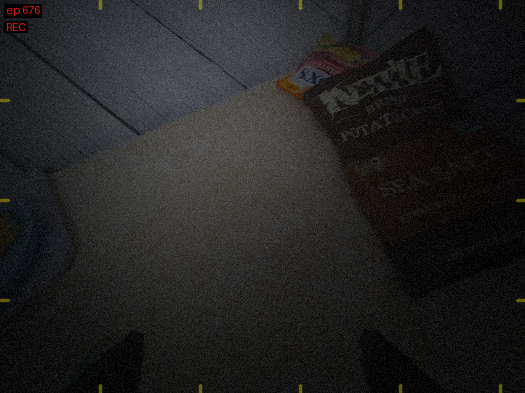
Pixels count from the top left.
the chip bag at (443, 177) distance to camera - 22 centimeters
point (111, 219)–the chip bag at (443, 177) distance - 41 centimeters
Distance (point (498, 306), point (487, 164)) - 12 centimeters
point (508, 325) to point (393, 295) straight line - 8 centimeters
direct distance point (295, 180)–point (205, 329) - 19 centimeters
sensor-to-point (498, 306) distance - 19 centimeters
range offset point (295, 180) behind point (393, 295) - 8 centimeters
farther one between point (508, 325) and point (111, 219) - Point (111, 219)
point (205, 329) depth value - 22 centimeters
